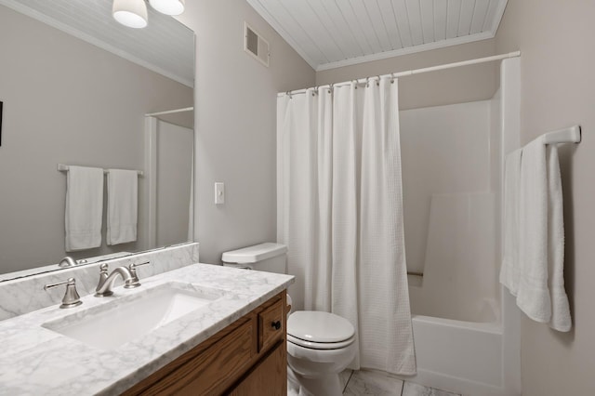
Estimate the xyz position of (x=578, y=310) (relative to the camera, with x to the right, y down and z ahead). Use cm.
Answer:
(96, 38, 102)

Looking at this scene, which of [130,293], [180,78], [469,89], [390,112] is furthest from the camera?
[469,89]

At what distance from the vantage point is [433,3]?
197 centimetres

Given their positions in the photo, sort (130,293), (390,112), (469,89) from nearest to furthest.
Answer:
(130,293), (390,112), (469,89)

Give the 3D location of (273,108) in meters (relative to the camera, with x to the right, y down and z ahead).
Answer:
(-0.17, -0.66, 2.19)

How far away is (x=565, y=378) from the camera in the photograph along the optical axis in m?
1.09

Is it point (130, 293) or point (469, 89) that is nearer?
point (130, 293)

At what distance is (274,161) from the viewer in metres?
2.20

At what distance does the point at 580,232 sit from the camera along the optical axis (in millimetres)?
1026

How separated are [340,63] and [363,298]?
217 centimetres

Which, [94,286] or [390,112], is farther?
[390,112]

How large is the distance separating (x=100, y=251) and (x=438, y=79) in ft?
8.86

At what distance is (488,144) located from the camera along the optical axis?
2.35 m

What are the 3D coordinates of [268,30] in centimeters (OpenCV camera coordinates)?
(-21, -121, 214)

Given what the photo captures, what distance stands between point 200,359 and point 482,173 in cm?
243

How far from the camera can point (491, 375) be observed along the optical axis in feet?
5.44

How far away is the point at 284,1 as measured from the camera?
76.7 inches

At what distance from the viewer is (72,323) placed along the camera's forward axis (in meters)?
0.82

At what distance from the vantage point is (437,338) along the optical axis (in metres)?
1.75

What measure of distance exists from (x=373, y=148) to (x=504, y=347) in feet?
4.35

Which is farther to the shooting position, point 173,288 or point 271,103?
point 271,103

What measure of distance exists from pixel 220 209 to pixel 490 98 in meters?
2.31

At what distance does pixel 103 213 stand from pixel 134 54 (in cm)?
65
